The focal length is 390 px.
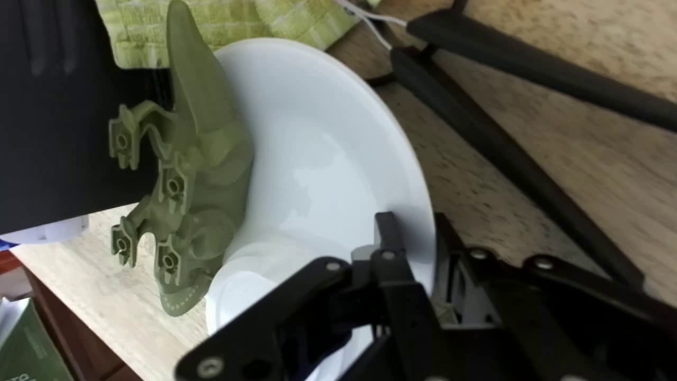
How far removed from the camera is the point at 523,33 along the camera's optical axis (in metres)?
0.142

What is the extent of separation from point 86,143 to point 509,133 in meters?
0.185

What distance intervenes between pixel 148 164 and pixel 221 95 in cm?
7.2

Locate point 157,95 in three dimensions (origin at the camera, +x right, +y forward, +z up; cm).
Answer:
(-8.8, 18.6, 4.7)

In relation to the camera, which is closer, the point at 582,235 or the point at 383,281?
the point at 383,281

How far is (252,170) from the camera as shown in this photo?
196 mm

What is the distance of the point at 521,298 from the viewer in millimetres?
97

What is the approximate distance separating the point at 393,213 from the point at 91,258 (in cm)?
31.8

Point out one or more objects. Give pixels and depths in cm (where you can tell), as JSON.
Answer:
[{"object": "green cloth", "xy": [296, 21], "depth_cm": 16.4}, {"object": "green toy dinosaur", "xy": [206, 186], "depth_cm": 17.0}, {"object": "small white round container", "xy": [241, 296]}, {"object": "white plate", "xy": [322, 138], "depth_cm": 17.1}]

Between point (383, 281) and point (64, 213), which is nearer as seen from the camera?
point (383, 281)

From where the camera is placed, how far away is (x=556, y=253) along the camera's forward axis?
161mm

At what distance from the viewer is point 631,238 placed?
14.6cm

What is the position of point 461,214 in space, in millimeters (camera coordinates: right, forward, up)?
(55, 175, -10)

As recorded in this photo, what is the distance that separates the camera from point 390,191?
0.159 metres

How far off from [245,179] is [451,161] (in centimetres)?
9.7

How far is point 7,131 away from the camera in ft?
0.495

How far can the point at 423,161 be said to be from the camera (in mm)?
176

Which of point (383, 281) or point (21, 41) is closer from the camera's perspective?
point (383, 281)
